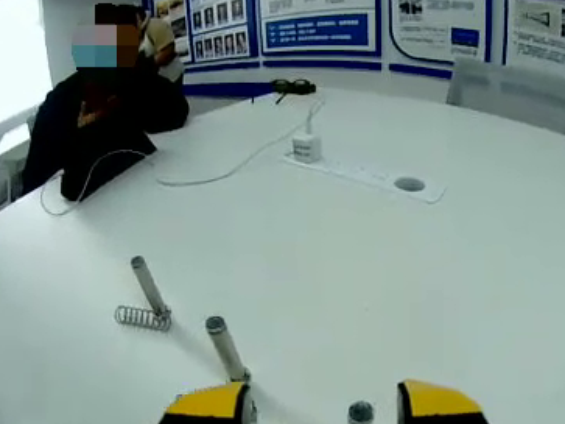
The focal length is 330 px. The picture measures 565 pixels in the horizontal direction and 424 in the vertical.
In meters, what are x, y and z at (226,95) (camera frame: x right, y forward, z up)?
(-0.631, 3.387, 1.259)

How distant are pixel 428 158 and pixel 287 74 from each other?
2467 millimetres

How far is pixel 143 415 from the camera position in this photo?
17.5 centimetres

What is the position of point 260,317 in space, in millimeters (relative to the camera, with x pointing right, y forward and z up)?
(-18, 247, -82)

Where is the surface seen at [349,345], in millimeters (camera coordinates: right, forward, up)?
(45, 212, -93)

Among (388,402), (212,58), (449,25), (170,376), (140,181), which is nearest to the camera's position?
(388,402)

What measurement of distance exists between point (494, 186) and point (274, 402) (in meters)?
0.402

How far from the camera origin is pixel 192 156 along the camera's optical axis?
0.596 m

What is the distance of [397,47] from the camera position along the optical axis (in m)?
1.911

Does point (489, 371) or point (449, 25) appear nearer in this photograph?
point (489, 371)

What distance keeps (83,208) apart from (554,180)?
0.779m

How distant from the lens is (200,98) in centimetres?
375.1

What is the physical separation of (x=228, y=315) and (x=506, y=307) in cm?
22.9

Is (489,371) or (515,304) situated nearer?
(489,371)

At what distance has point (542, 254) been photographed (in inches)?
10.16

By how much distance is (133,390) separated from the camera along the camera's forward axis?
0.193 m

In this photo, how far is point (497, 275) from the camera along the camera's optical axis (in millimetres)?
247

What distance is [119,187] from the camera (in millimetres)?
522

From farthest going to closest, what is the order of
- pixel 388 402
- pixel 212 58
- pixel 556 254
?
pixel 212 58
pixel 556 254
pixel 388 402

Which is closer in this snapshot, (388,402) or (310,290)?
(388,402)

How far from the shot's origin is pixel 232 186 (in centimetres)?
46.1

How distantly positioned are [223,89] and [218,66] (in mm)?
269

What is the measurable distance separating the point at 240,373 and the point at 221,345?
0.032 m
